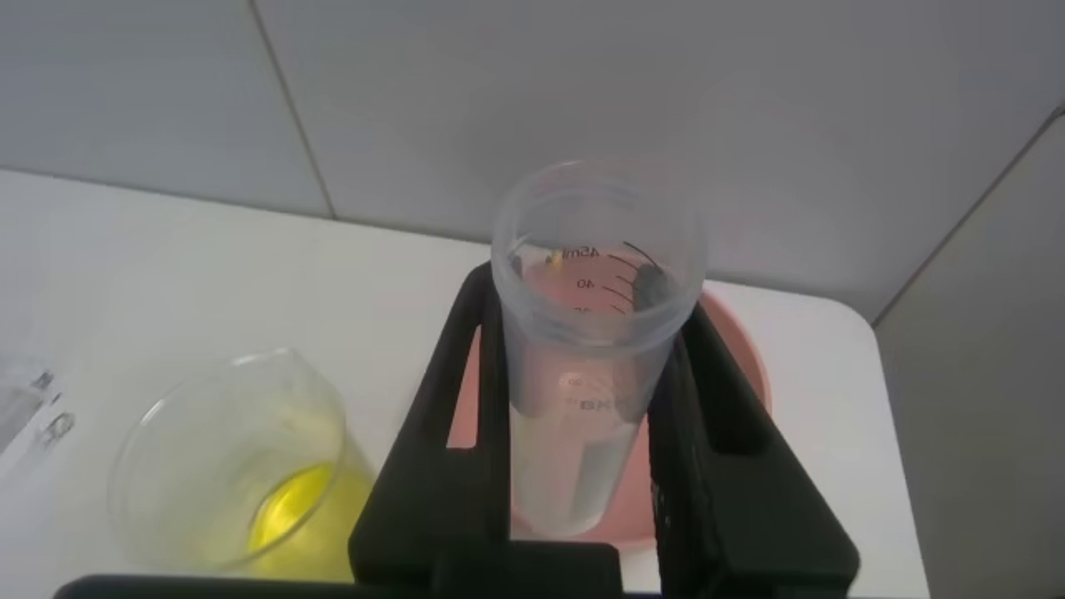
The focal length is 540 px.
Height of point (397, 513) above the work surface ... 8.4 in
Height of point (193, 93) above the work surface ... 3.8 in
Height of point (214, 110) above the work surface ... 3.4 in
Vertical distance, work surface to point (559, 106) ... 4.7 in
